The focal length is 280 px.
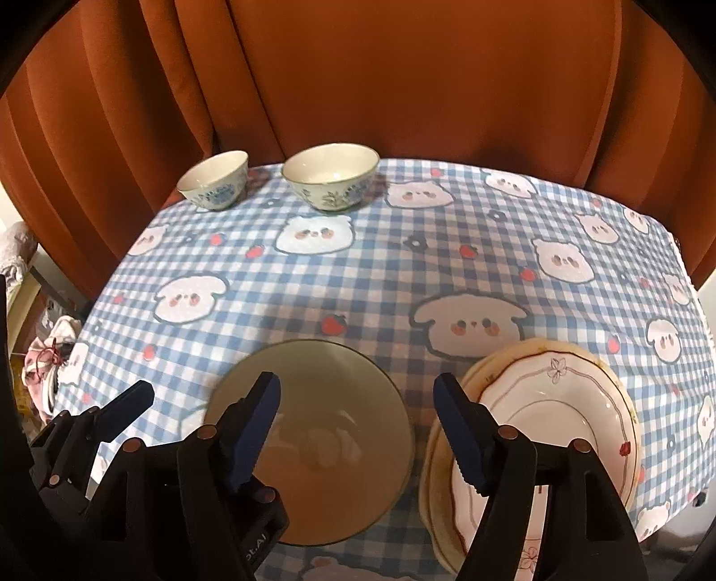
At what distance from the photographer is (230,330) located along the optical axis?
10.46 inches

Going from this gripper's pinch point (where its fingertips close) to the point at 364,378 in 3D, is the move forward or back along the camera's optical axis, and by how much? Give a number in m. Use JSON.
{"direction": "forward", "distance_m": 0.030}

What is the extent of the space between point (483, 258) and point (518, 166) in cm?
26.7

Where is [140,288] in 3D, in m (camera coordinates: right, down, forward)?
(-0.321, -0.028, 0.319)

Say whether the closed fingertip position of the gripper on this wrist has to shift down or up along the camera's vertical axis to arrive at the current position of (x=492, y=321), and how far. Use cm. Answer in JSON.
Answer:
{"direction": "up", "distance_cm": 2.2}

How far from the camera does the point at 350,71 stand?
0.31 m

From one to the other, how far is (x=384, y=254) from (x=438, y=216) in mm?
106

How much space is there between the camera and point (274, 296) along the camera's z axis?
11.30 inches

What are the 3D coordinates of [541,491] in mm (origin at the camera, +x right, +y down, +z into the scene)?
(139, 138, 135)

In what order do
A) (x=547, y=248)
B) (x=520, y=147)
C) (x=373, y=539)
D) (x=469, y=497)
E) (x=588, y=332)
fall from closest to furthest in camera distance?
(x=469, y=497) < (x=373, y=539) < (x=588, y=332) < (x=547, y=248) < (x=520, y=147)

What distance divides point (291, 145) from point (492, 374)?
487 mm

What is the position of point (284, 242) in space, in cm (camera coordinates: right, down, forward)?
(-9.0, -8.2, 33.5)

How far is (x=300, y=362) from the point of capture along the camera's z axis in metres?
0.17

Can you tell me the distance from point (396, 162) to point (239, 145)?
0.969ft

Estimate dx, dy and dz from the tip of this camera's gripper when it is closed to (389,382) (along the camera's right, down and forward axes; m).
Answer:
(0.018, 0.006, 0.020)

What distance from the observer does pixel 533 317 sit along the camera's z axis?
0.800 feet

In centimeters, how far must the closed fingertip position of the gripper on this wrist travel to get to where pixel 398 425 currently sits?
3.8

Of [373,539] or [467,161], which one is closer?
[373,539]

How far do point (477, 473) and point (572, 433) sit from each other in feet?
0.56

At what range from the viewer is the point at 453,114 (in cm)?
34.6

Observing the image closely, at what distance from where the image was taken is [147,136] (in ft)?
1.22

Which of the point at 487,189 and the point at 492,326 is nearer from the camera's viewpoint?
the point at 492,326

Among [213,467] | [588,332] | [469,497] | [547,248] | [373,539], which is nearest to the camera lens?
[213,467]

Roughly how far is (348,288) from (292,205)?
184mm

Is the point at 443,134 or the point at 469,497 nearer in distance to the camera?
the point at 469,497

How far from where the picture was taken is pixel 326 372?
169mm

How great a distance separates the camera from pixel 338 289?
28.5cm
